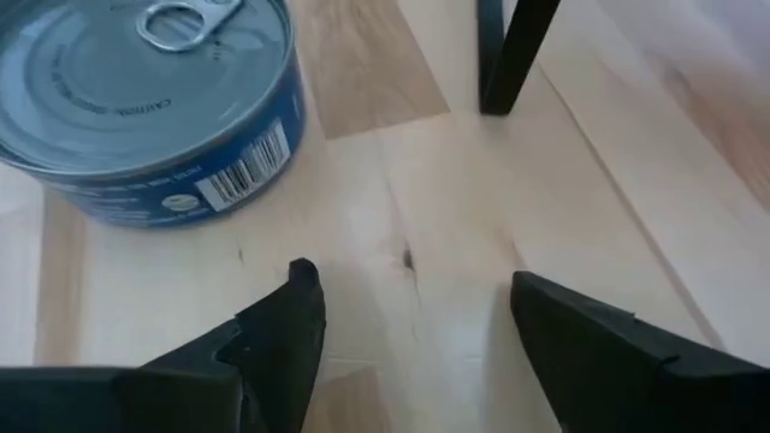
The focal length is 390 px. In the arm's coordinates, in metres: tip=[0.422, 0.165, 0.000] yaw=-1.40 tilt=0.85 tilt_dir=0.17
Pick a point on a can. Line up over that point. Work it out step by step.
Can: at (157, 131)
Going straight down, the gripper lands at: (428, 287)
Error right in the image ≈ -0.065 m
Error up in the image ≈ 0.025 m
Image right, in the arm's axes = (cos(yaw), sin(yaw)) = (cos(-1.40), sin(-1.40)) = (0.170, -0.985)
Image up, in the arm's axes = (-sin(yaw), cos(yaw)) = (0.985, 0.170)
Move = error right × image right + error up × image up = -0.065 × (0.170, -0.985) + 0.025 × (0.985, 0.170) = (0.014, 0.068) m
Goal = tip + move = (0.422, 0.165) + (0.014, 0.068) = (0.436, 0.233) m
Length of the move = √(0.014² + 0.068²) = 0.069 m
Lined up before the move (within 0.02 m)? 0.069 ≥ 0.02, so no
